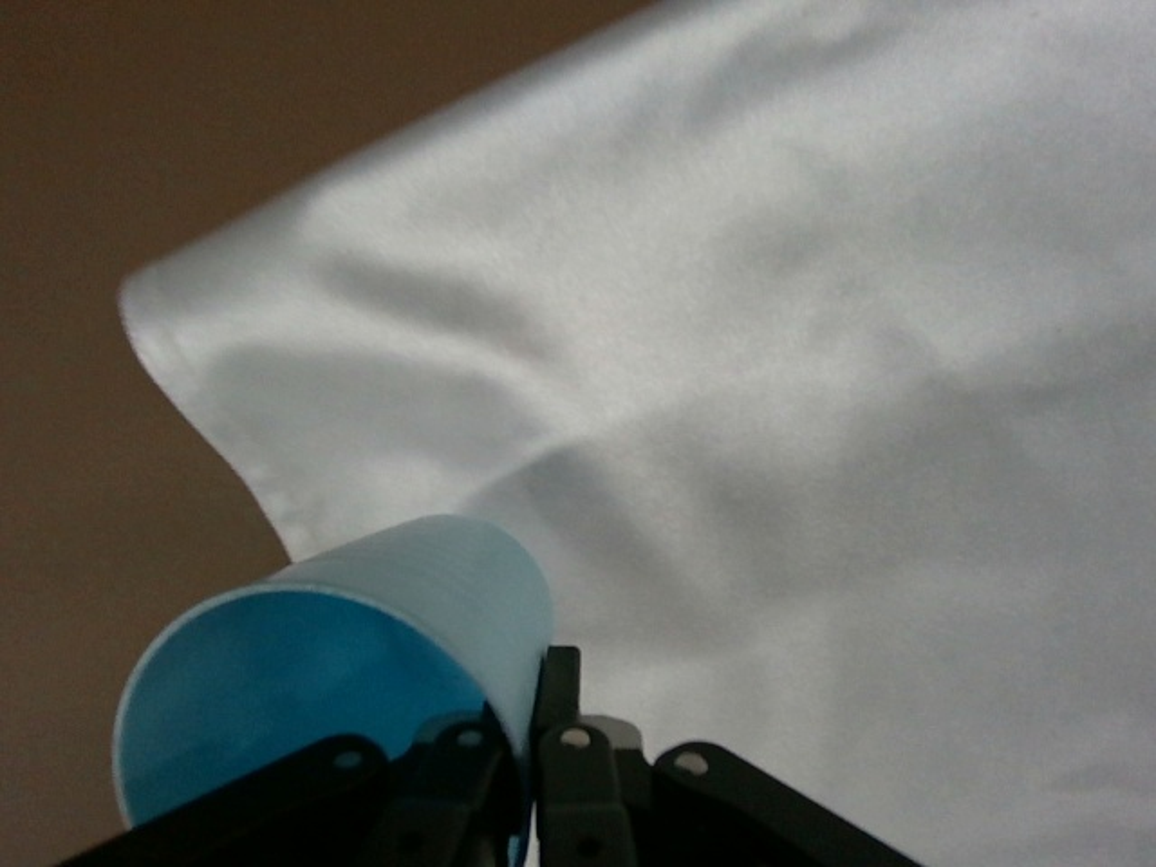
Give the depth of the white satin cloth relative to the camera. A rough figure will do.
21 cm
